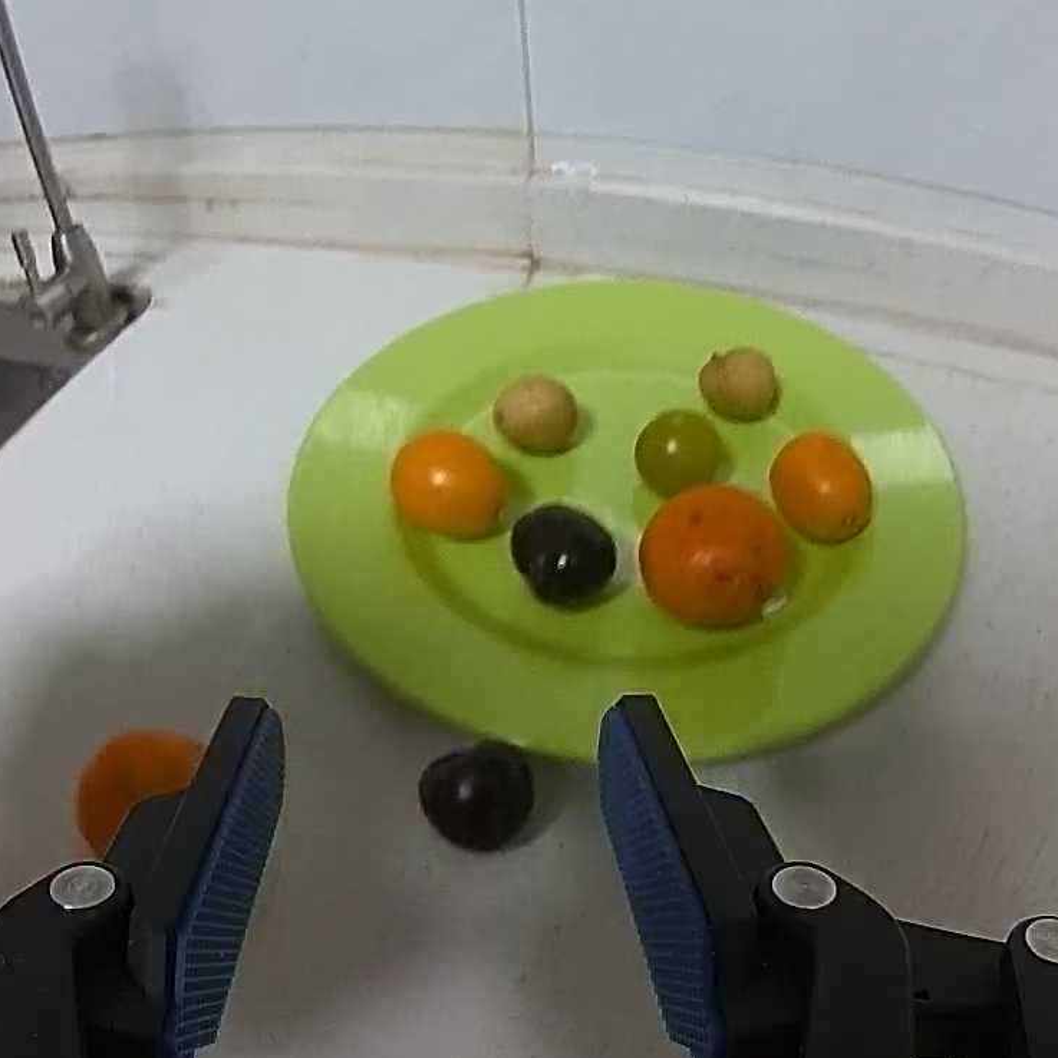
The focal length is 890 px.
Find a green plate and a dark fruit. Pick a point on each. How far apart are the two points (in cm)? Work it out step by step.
Green plate: at (439, 618), depth ≈ 24.8 cm
Dark fruit: at (471, 793), depth ≈ 19.4 cm
Difference in the image plane ≈ 3.4 cm
Depth difference = 24.8 - 19.4 = 5.4 cm
Total distance = sqrt(difference in the image plane^2 + depth difference^2) = sqrt(3.4^2 + 5.4^2) = 6.4 cm
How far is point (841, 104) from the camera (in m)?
0.317
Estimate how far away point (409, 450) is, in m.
0.277
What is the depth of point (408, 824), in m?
0.213
